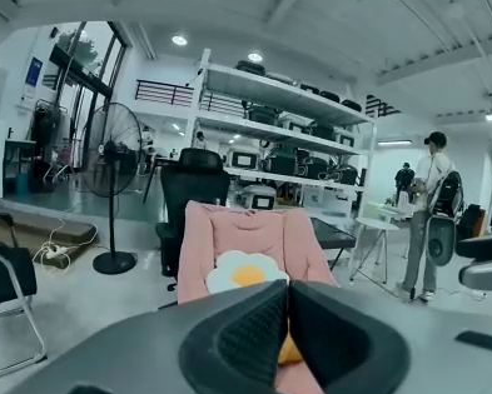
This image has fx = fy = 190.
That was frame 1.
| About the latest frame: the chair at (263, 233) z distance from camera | 0.95 m |
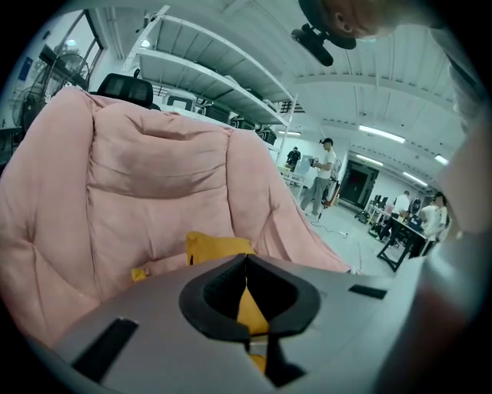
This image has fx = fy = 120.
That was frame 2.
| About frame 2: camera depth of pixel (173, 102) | 0.79 m |
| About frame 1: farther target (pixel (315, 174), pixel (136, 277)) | pixel (315, 174) |
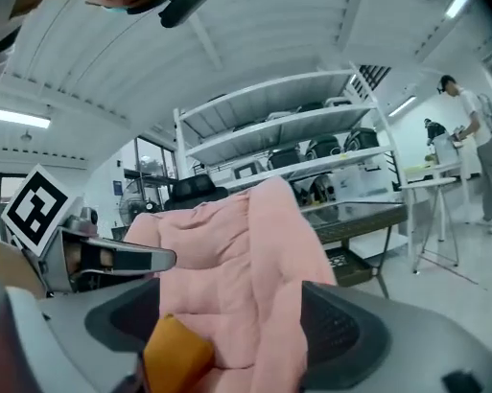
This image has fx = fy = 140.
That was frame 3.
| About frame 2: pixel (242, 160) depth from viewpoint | 0.36 m |
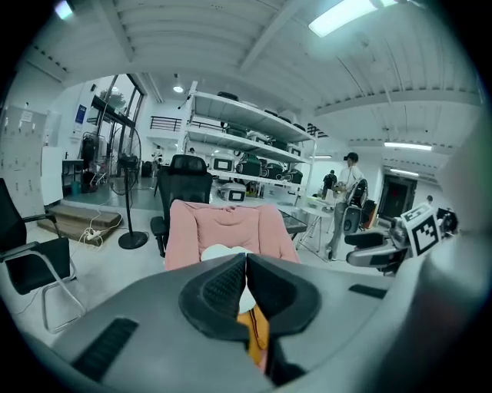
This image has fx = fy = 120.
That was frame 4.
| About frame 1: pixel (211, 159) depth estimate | 1.45 m |
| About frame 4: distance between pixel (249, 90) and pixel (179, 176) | 2.18 m |
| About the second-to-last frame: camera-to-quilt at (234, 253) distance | 0.41 m |
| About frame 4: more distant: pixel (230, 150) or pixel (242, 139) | pixel (230, 150) |
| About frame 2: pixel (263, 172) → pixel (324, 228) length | 2.29 m |
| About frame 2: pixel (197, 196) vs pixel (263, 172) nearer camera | pixel (197, 196) |
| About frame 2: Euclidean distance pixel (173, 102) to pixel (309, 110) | 3.79 m |
